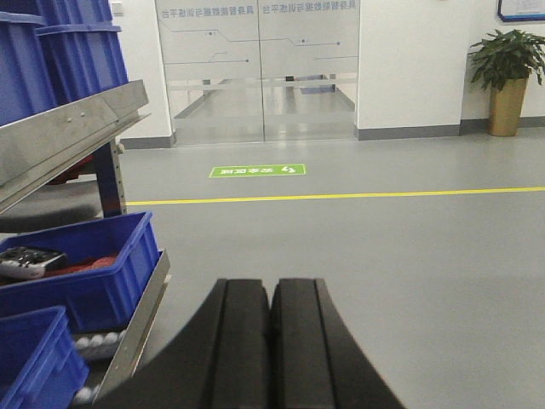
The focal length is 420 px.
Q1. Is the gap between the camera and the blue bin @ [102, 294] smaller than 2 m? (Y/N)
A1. Y.

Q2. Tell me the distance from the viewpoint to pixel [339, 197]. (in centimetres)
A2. It's 271.7 cm away.

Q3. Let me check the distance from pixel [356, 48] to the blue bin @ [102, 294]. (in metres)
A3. About 3.499 m, straight-line.

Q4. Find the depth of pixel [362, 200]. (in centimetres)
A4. About 265.0 cm.

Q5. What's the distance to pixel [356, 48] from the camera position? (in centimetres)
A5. Roughly 389.9 cm from the viewpoint.

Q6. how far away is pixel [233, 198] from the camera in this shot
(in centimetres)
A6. Pixel [233, 198] sits about 280.3 cm away.

